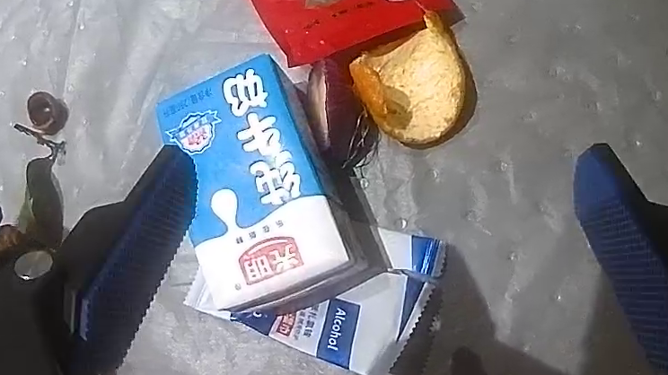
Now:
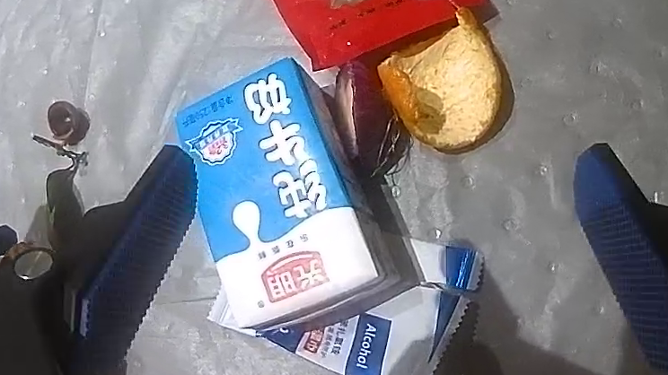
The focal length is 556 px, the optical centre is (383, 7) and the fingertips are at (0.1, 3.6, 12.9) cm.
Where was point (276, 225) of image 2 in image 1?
[253, 211]
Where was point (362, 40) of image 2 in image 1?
[335, 40]
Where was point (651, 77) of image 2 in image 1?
[607, 81]
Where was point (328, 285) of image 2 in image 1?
[301, 269]
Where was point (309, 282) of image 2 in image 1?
[284, 265]
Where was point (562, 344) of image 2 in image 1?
[522, 330]
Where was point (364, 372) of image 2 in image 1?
[335, 354]
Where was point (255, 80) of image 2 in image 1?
[233, 75]
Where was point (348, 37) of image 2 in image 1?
[322, 36]
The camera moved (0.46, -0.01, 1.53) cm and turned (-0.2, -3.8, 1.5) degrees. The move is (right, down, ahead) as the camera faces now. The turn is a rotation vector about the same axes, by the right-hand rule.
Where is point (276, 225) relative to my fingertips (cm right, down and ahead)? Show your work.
Match in image 1: (253, 211)
Lens distortion: too large to triangulate
Estimated depth: about 20.4 cm
Right of the camera: about -4.2 cm
Down from the camera: about 8.6 cm
Offset = (right, down, depth) - fingertips = (-4.2, 8.6, 20.4) - (0.1, 3.6, 12.9) = (-4.3, 5.0, 7.5) cm
Would the fingertips close on that exact spot? no
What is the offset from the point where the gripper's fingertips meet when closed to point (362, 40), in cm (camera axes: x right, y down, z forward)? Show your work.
Match in image 1: (335, 40)
Lens distortion: small
Without the rotation = (335, 40) rotated by (0.2, 3.8, -1.5) degrees = (373, 39)
Parallax in x = 373 - 362 = 11 px
Pixels from centre = 373 - 383 = -10 px
Depth = (focal length * move right - pixels from centre * move ahead) / parallax = (556 * 0.46 - (-10) * 1.53) / 11 = (255.76 - (-15.3)) / 11 = 271.06 / 11 = 24.6 cm
Right of the camera = (x - centre x) * depth / focal length = (362 - 383) * 24.6 / 556 = -0.9 cm
Down from the camera = (y - centre y) * depth / focal length = (40 - 7) * 24.6 / 556 = 1.5 cm
Offset = (right, down, depth) - fingertips = (-0.9, 1.5, 24.6) - (0.1, 3.6, 12.9) = (-1.0, -2.1, 11.7) cm
Would the fingertips close on that exact spot? no
